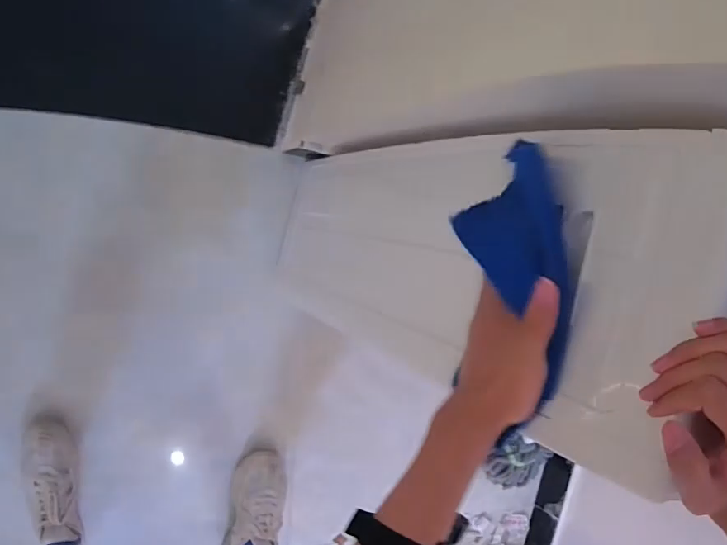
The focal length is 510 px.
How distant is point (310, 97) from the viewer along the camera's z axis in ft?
2.617

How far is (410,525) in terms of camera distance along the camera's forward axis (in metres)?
0.302

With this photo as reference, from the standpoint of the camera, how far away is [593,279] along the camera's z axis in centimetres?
31.9

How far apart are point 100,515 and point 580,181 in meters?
1.048

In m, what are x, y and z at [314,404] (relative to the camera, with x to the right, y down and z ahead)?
(-0.098, 0.244, 0.938)

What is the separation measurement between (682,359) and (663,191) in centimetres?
12.1

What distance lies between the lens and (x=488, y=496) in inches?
47.89

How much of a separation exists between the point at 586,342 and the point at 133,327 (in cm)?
78.1

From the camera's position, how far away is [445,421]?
33.8 centimetres

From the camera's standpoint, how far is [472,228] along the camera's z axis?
35.4 cm

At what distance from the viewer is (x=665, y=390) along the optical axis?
237 mm

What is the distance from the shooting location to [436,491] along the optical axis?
310 millimetres

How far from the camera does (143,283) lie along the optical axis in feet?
2.740

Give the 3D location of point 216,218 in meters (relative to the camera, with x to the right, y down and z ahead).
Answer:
(-0.253, -0.097, 0.843)

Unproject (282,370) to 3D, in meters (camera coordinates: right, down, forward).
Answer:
(-0.153, 0.174, 0.916)
